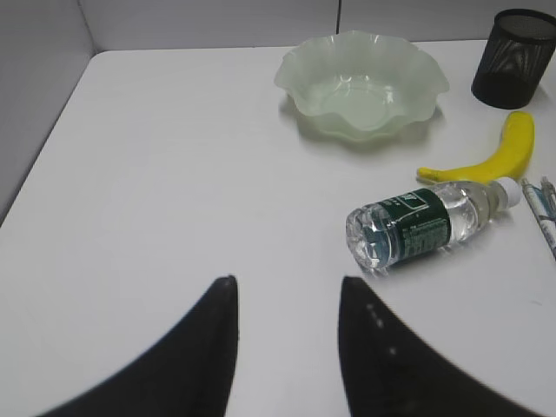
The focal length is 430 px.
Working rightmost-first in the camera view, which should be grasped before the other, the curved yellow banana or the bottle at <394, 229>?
the curved yellow banana
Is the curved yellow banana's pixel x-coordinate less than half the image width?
no
